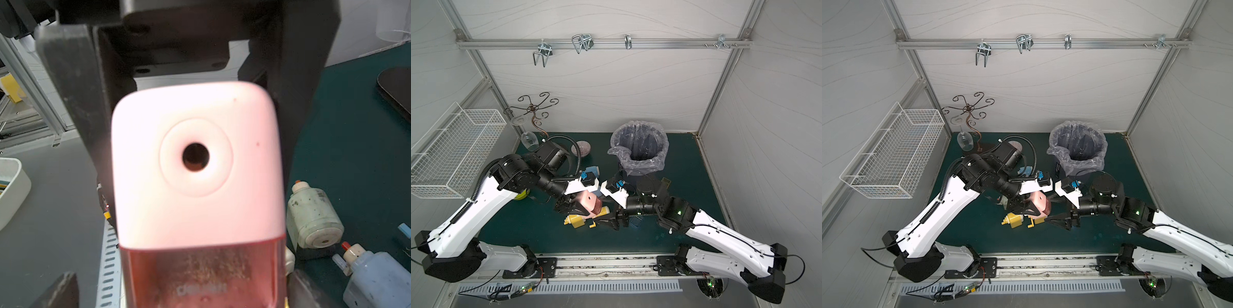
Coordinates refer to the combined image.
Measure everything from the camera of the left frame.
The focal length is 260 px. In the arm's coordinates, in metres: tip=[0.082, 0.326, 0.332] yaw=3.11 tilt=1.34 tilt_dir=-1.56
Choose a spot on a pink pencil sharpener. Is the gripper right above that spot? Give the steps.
Pink pencil sharpener: pixel (194, 162)
Going straight down, the gripper lands at: (181, 287)
Gap right in the picture ~ 0.012 m
Gap up in the picture ~ 0.015 m
Picture right, in the arm's axes = (cos(yaw), sin(yaw)) = (cos(3.11), sin(3.11)) = (-1.000, 0.032)
Picture up, in the arm's axes = (-sin(yaw), cos(yaw)) = (-0.032, -1.000)
Move = gap right * picture right + gap up * picture up = 0.012 * (-1.000, 0.032) + 0.015 * (-0.032, -1.000) = (-0.012, -0.015) m
Goal = tip + move = (0.082, 0.326) + (-0.012, -0.015) = (0.070, 0.311) m
Length of the move = sqrt((-0.012)**2 + (-0.015)**2) = 0.019 m
Lined up (within 0.02 m)? 0.019 < 0.02, so yes
